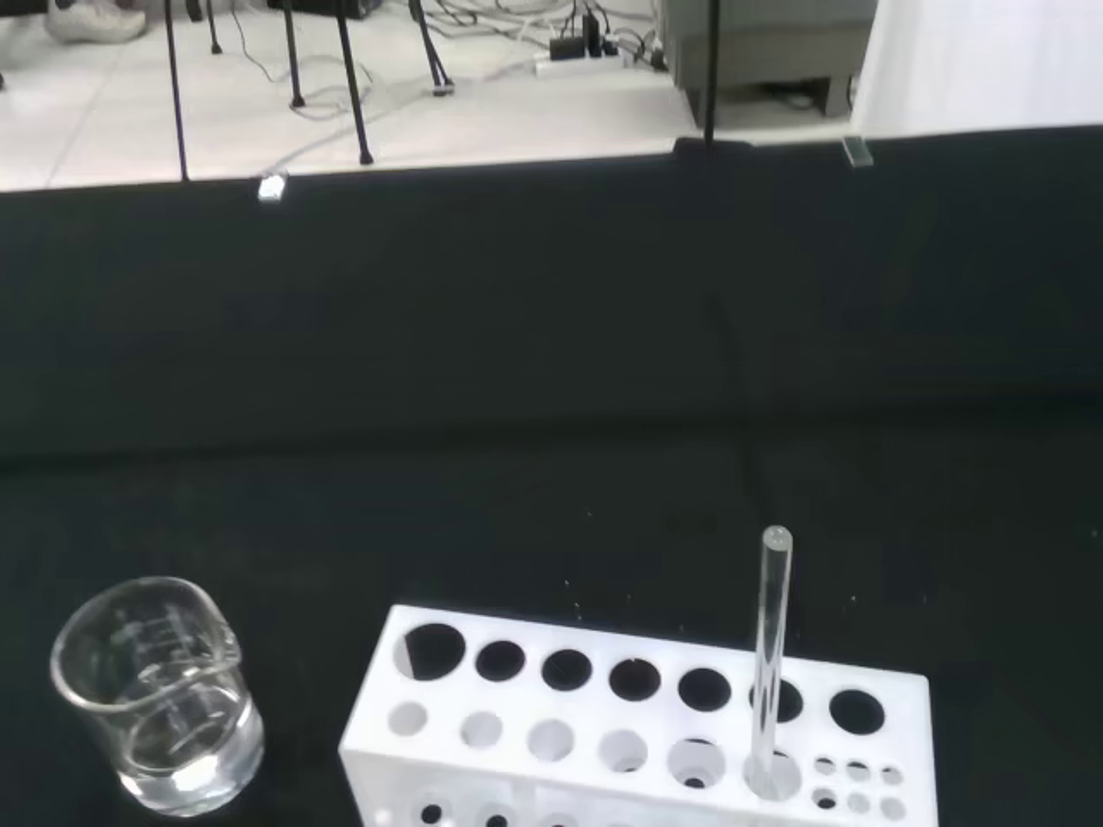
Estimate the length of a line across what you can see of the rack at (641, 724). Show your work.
True span ~ 23.0 cm
Edges: (350, 715), (931, 715)
Apparent span = 931 - 350 = 581 px
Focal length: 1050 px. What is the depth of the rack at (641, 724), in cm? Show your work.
Distance = focal length * true span / apparent span = 1050 * 23.0 / 581 = 41.6 cm
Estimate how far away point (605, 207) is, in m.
0.857
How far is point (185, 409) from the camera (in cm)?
69.5
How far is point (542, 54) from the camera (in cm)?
275.8
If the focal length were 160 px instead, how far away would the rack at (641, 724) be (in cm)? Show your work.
Distance = focal length * true span / apparent span = 160 * 23.0 / 581 = 6.3 cm
